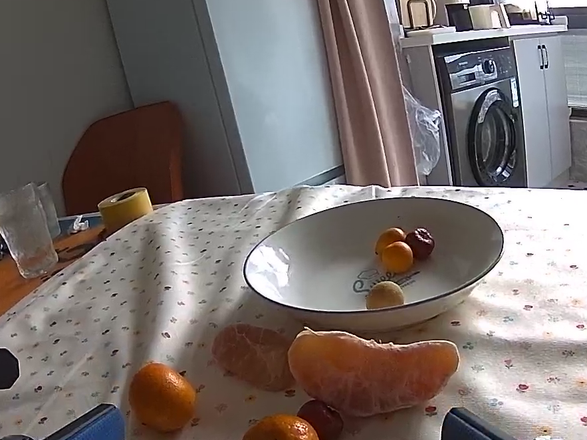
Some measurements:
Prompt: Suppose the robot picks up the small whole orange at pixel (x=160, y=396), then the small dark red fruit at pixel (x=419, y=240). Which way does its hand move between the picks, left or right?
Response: Right.

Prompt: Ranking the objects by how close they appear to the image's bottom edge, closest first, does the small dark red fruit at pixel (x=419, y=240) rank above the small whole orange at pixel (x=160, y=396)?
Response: No.

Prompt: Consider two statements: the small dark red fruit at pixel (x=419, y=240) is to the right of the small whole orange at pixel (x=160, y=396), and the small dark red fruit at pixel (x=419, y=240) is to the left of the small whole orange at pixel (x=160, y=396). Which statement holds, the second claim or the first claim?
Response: The first claim.

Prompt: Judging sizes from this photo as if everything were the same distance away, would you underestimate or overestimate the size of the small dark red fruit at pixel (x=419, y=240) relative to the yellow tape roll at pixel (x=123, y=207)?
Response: Overestimate.

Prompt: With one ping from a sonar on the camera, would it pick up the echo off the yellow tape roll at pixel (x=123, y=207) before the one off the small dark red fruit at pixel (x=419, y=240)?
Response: No.

